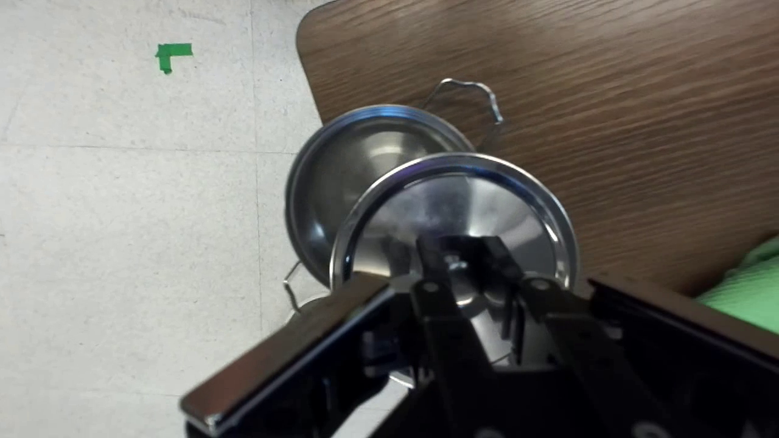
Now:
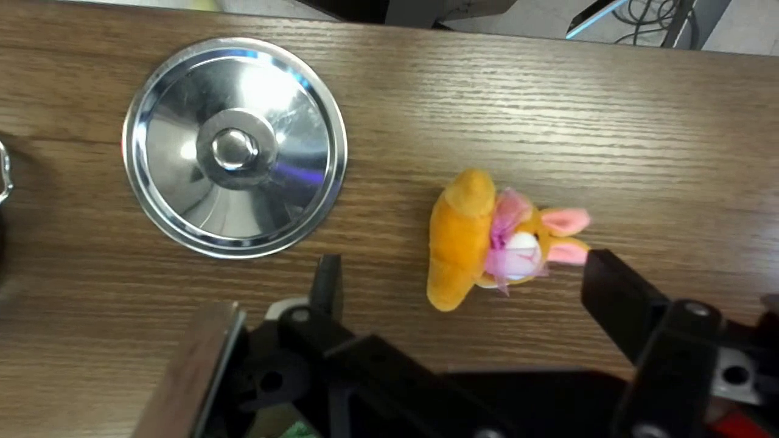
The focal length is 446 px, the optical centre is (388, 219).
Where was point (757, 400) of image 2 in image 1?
on the gripper
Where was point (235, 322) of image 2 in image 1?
on the gripper
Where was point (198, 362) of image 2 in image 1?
on the gripper
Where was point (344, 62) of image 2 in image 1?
out of view
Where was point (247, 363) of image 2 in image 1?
on the gripper
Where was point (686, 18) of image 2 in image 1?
out of view
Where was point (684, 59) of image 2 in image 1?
out of view
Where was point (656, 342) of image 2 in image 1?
on the gripper
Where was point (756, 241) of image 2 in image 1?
out of view
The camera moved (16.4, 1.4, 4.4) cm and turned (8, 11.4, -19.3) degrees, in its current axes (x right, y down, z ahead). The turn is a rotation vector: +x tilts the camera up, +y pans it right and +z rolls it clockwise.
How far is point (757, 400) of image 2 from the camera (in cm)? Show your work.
In image 1: it moves with the camera, so can't triangulate
Estimated depth: about 11.7 cm
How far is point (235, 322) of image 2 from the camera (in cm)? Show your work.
In image 1: it moves with the camera, so can't triangulate
Estimated depth: about 10.6 cm
